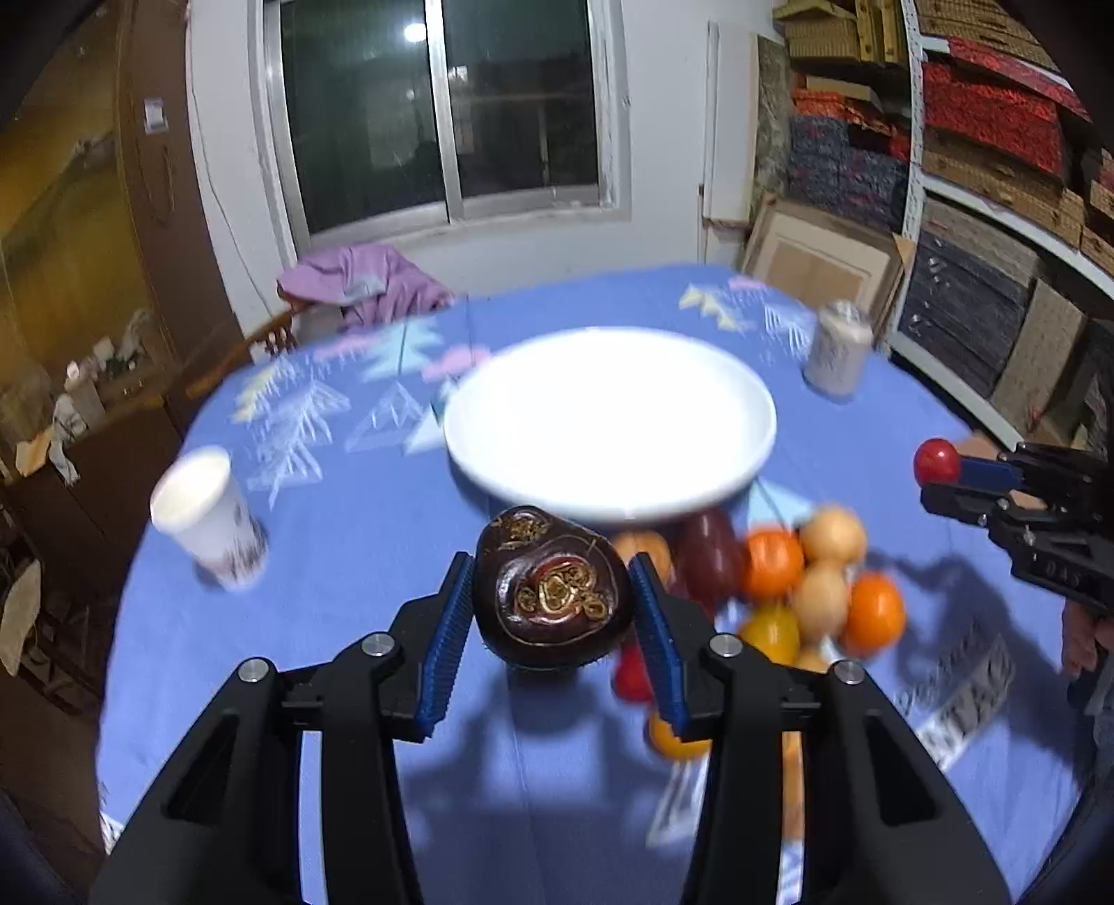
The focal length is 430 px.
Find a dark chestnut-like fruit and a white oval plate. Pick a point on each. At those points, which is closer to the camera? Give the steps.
Dark chestnut-like fruit: at (551, 585), depth ~ 10.3 cm
White oval plate: at (609, 425), depth ~ 34.8 cm
Comparison: 10.3 < 34.8
Closer: dark chestnut-like fruit
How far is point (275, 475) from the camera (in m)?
0.34
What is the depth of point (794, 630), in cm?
18.1
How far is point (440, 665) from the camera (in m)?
0.07
